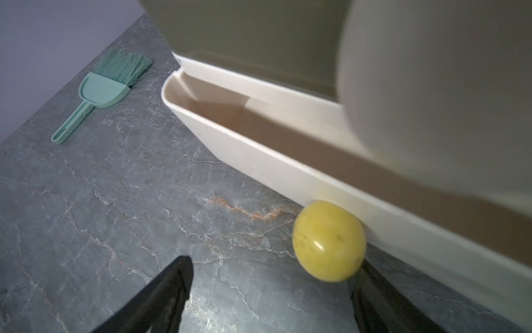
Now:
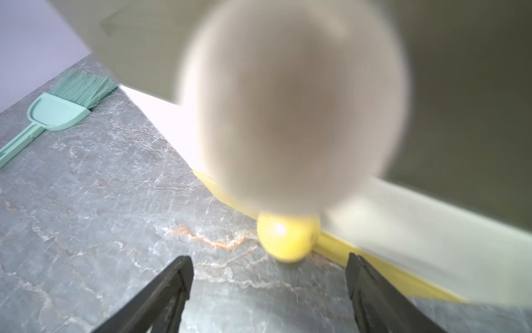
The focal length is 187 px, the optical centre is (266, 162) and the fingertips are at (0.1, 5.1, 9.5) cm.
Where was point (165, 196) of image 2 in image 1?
[203, 169]
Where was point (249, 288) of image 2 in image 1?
[287, 258]
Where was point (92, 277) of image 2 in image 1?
[146, 237]
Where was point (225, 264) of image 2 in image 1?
[263, 234]
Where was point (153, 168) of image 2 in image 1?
[190, 143]
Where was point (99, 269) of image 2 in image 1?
[151, 231]
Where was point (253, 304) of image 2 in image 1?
[291, 272]
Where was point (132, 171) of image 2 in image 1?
[172, 145]
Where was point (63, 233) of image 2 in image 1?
[119, 199]
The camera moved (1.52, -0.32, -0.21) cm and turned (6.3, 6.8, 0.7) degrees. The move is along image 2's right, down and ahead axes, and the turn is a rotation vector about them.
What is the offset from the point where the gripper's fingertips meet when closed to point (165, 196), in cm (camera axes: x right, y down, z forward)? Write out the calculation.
In image 1: (203, 169)
Lens distortion: small, but non-square pixels can throw off triangulation
Depth by eye: about 22.0 cm
Right of the camera: about -12.0 cm
Down from the camera: about 3.8 cm
From the fingertips = (right, down, depth) - fingertips = (-12.0, 3.8, 22.0) - (0.1, 5.1, 9.5) = (-12.1, -1.3, 12.5) cm
Between the fingers? no
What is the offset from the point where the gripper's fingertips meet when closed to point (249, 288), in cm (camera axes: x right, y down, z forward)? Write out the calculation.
In image 1: (287, 258)
Lens distortion: small
Corrected for the turn = (287, 258) rotated by (-6.3, -6.8, -0.7) degrees = (267, 285)
Disparity in x = 267 - 249 = 18 px
Pixels from centre = 267 - 266 = 1 px
Depth = (focal length * move right - pixels from centre * move ahead) / disparity = (187 * 1.52 - 1 * (-0.21)) / 18 = (284.24 - (-0.21)) / 18 = 284.45 / 18 = 15.8 cm
Right of the camera: about -1.4 cm
Down from the camera: about 10.0 cm
From the fingertips = (right, down, depth) - fingertips = (-1.4, 10.0, 15.8) - (0.1, 5.1, 9.5) = (-1.5, 4.9, 6.3) cm
Between the fingers? no
